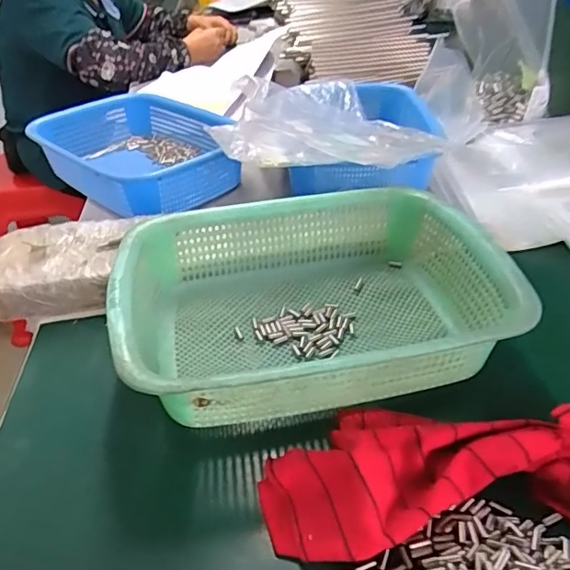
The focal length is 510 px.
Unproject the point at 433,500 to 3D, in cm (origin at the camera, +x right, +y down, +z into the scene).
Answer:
(8.7, 12.6, 30.0)

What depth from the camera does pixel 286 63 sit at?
3.352ft

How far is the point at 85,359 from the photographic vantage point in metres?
0.442

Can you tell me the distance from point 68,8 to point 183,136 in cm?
46.0

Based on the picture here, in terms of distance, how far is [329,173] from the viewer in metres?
0.597

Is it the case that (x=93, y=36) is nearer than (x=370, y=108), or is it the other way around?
(x=370, y=108)

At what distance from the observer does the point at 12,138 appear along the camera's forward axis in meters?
1.243

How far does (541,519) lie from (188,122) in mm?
636

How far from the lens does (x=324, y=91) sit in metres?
0.777

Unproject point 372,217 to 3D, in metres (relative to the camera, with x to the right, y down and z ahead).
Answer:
(0.086, -0.066, 0.502)

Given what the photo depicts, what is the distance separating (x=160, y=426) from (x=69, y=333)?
6.13 inches

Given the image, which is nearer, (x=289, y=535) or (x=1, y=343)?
(x=289, y=535)

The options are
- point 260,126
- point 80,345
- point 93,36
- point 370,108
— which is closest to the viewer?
point 80,345

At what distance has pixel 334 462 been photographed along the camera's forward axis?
31.6 centimetres

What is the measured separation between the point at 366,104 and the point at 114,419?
593 mm

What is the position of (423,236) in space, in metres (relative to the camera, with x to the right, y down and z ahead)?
(0.131, -0.046, 0.488)

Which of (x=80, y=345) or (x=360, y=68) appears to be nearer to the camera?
(x=80, y=345)

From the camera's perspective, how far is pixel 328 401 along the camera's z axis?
0.359 m

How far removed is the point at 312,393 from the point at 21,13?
1.059 m

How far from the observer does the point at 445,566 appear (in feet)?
0.928

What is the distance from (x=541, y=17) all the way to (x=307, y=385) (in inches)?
26.35

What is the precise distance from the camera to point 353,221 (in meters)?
0.501

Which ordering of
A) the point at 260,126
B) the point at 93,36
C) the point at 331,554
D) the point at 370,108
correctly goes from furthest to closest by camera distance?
1. the point at 93,36
2. the point at 370,108
3. the point at 260,126
4. the point at 331,554
